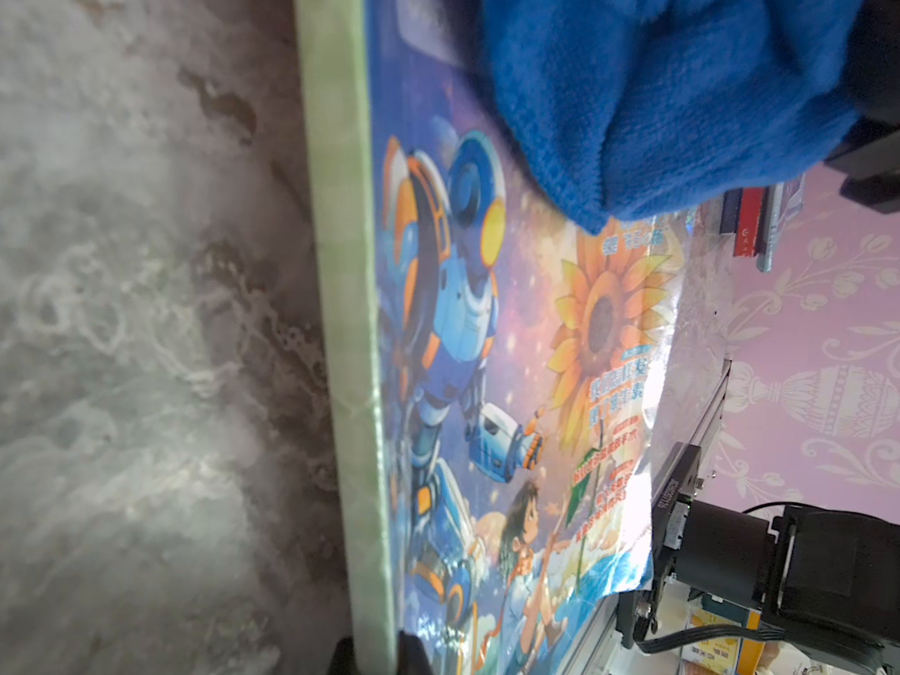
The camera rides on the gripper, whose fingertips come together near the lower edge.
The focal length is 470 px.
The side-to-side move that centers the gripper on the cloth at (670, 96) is 0.059 m to the right.
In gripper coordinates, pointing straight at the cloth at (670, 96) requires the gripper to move up.
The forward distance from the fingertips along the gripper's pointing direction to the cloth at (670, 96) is 0.049 m.
